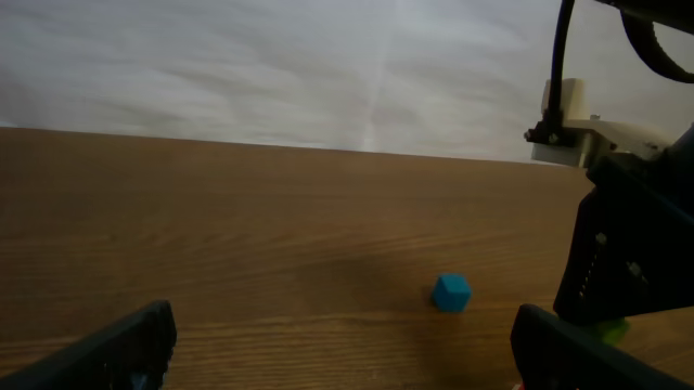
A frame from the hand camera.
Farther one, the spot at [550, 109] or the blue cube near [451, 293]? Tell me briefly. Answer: the blue cube near [451, 293]
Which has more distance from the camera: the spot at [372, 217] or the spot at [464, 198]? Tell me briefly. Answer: Probably the spot at [464, 198].
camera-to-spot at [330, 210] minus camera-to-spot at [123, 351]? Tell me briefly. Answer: About 0.399m further away.
